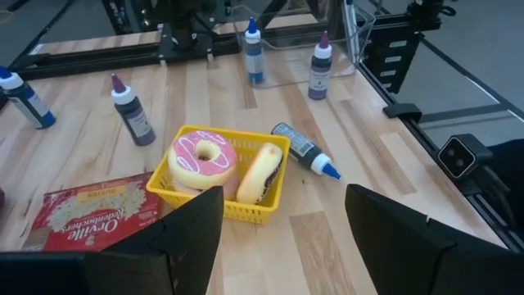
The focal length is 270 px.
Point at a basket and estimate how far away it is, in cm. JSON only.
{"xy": [252, 211], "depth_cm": 28.9}
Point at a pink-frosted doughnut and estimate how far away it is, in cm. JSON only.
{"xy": [201, 160], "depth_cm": 33.5}
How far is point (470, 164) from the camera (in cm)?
33.2
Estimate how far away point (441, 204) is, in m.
0.341
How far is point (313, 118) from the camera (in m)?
0.467
